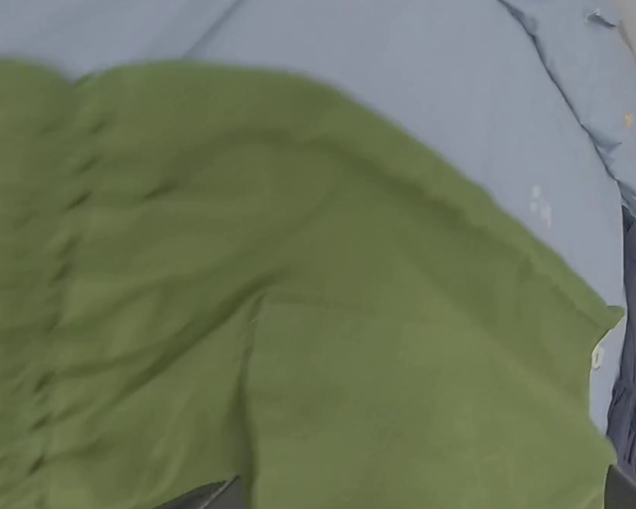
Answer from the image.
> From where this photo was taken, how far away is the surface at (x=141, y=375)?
Around 11.1cm
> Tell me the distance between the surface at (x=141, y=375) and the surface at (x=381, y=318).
Around 9.8cm
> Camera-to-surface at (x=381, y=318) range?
Around 16.9cm
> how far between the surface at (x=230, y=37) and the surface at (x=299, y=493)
Around 18.9cm
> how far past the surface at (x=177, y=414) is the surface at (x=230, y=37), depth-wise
Around 5.6cm
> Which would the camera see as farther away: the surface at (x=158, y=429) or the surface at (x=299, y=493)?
The surface at (x=299, y=493)
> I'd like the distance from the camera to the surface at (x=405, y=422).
Around 16.7cm
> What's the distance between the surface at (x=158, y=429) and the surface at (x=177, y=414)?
Around 0.7cm
